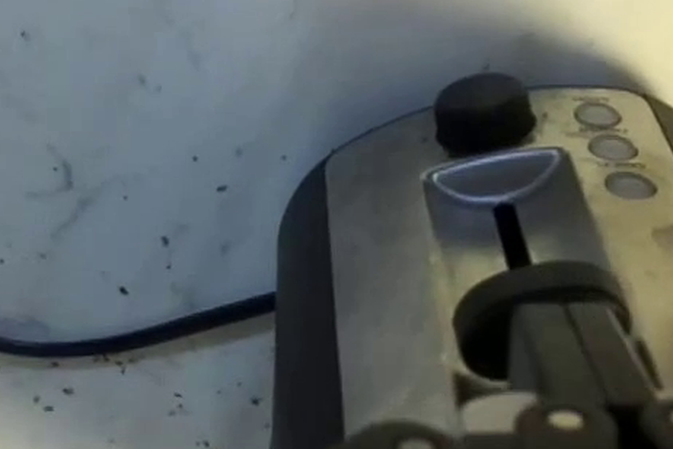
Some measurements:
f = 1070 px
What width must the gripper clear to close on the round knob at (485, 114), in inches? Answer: Approximately 1.1 in.
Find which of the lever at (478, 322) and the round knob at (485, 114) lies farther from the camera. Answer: The round knob.
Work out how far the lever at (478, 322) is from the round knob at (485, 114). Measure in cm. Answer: Estimated: 9.8 cm.
